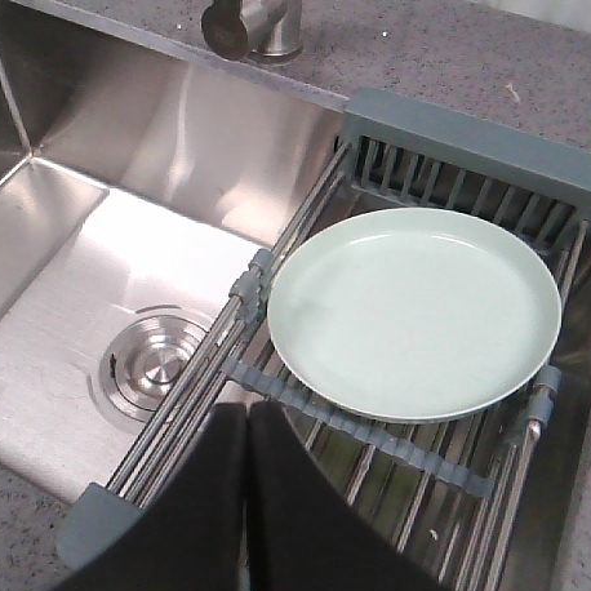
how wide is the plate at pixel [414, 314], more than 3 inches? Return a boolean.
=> true
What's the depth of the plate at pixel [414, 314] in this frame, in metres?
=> 0.434 metres
